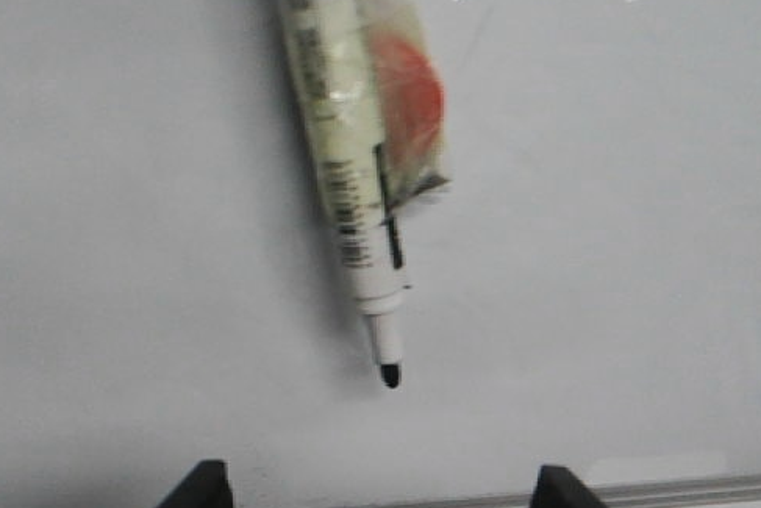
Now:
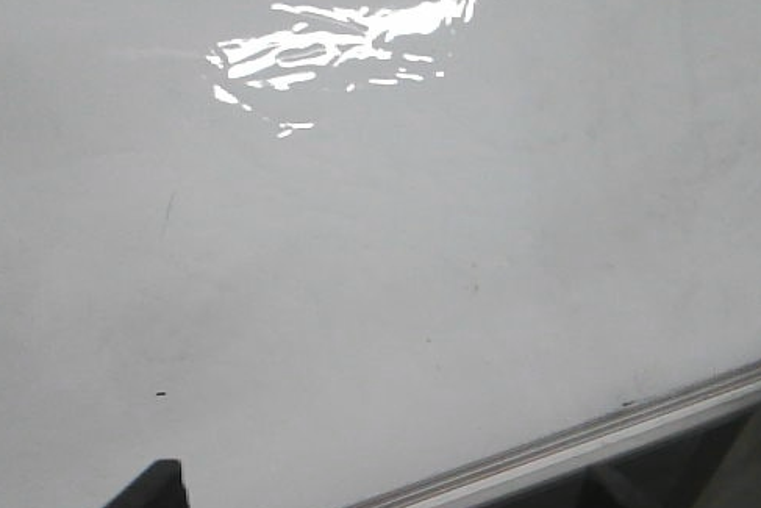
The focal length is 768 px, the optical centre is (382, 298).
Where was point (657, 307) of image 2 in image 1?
out of view
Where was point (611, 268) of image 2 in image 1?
out of view
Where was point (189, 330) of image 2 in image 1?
[402, 214]
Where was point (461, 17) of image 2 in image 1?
out of view
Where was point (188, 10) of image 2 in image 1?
out of view
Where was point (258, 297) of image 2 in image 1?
[503, 188]
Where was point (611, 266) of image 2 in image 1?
out of view
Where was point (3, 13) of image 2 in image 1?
out of view
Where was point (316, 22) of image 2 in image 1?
out of view
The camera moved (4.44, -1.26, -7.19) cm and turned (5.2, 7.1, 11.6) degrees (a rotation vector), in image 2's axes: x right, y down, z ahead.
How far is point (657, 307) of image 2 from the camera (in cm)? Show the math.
Match in image 1: out of view, so can't triangulate
Estimated depth ≈ 30.8 cm
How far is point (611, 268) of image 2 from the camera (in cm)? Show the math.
Match in image 1: out of view, so can't triangulate
Estimated depth ≈ 29.7 cm
